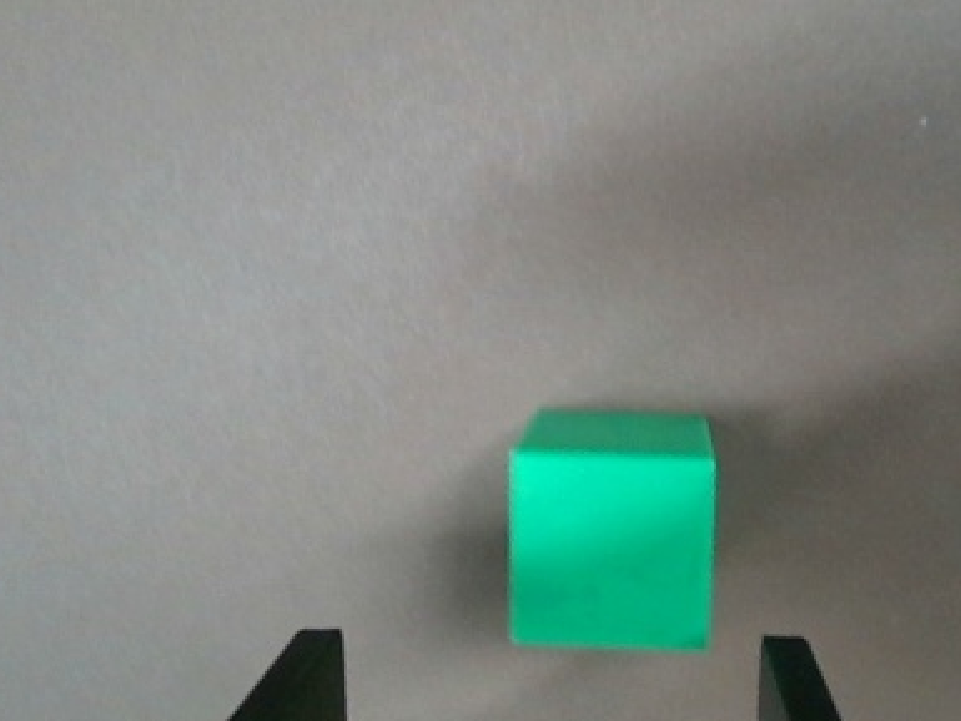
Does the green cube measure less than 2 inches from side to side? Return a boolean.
true
